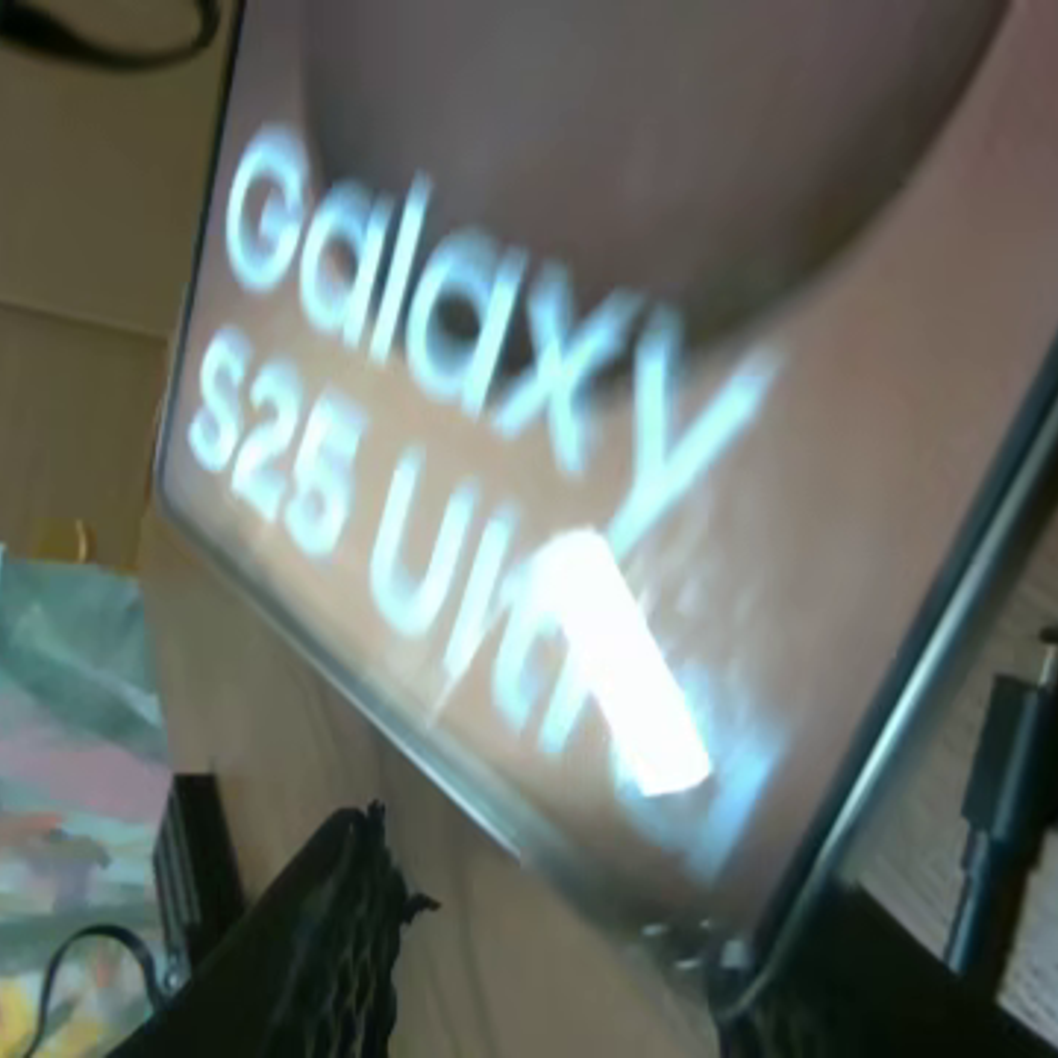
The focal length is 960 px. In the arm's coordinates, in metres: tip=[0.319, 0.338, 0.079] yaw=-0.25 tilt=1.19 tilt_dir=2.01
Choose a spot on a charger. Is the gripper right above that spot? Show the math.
Charger: pixel (1018, 768)
Going straight down, the gripper lands at: (1021, 882)
Error right in the image ≈ 0.004 m
Error up in the image ≈ 0.016 m
Image right, in the arm's axes = (cos(yaw), sin(yaw)) = (cos(-0.25), sin(-0.25)) = (0.969, -0.247)
Image up, in the arm's axes = (-sin(yaw), cos(yaw)) = (0.247, 0.969)
Move = error right · image right + error up · image up = 0.004 · (0.969, -0.247) + 0.016 · (0.247, 0.969) = (0.008, 0.015) m
Goal = tip + move = (0.319, 0.338) + (0.008, 0.015) = (0.327, 0.353) m
Length of the move = √(0.008² + 0.015²) = 0.017 m
Lined up (within 0.02 m)? 0.017 < 0.02, so yes
